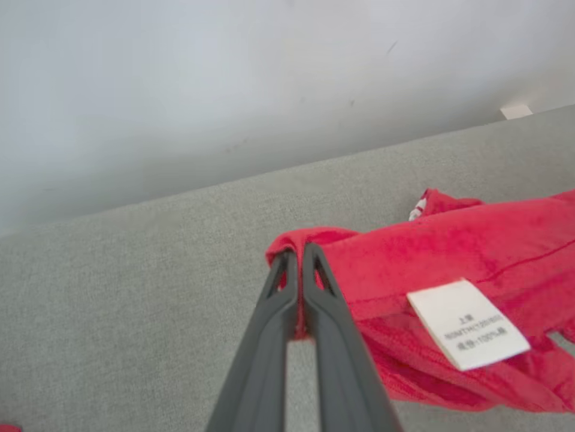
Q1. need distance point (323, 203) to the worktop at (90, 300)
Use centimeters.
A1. Approximately 21.9 cm

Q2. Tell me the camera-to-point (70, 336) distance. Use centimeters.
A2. Approximately 22.4 cm

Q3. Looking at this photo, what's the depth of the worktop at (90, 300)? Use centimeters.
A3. Approximately 23.7 cm

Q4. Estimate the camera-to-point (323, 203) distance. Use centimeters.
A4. Approximately 29.6 cm

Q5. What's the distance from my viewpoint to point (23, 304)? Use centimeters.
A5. Approximately 23.5 cm

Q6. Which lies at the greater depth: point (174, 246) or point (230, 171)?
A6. Point (230, 171)

